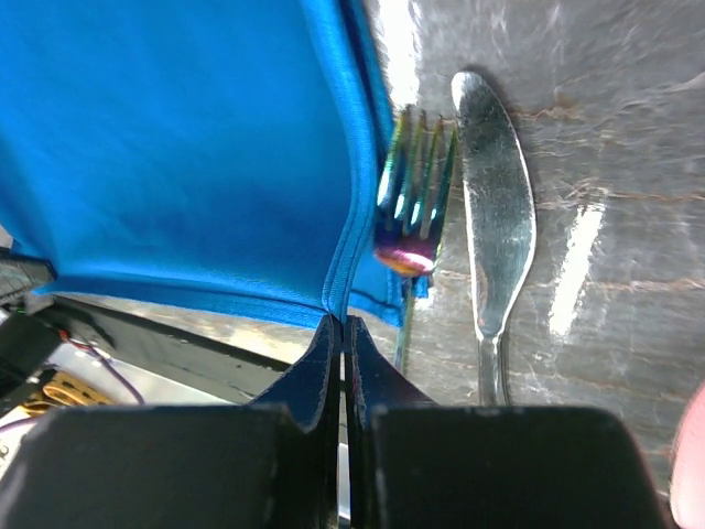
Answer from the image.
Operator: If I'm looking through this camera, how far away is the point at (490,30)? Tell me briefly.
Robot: The point at (490,30) appears at a camera distance of 104 mm.
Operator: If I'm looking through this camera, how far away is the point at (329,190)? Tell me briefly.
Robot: The point at (329,190) appears at a camera distance of 156 mm.
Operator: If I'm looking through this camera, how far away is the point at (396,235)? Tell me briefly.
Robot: The point at (396,235) appears at a camera distance of 146 mm.
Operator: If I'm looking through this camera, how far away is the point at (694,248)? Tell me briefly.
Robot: The point at (694,248) appears at a camera distance of 125 mm.
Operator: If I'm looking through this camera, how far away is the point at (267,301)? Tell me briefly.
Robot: The point at (267,301) appears at a camera distance of 189 mm.
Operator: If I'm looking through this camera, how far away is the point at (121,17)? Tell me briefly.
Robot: The point at (121,17) appears at a camera distance of 139 mm.
